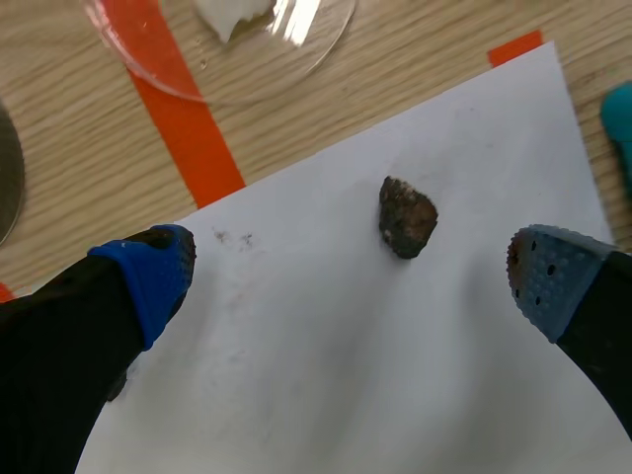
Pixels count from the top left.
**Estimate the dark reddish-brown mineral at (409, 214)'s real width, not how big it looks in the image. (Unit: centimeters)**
2 cm

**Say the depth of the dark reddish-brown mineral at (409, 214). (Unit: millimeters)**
125 mm

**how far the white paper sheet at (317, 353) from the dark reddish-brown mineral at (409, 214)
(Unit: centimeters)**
7 cm

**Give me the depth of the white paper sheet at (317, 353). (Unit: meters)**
0.16 m

